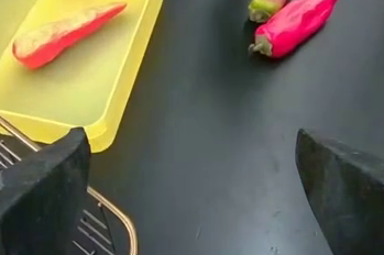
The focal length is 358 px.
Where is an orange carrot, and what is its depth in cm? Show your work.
Position in the image: (66, 34)
Edges: (16, 58), (126, 3)
Apparent size = √((126 - 16)² + (58 - 3)²) = 123 px
True size ≈ 14.3 cm
Distance = focal length · true size / apparent size = 358 · 14.3 / 123 = 41.6 cm
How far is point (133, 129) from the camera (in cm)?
36.0
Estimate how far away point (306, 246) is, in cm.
28.7
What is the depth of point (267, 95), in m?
0.37
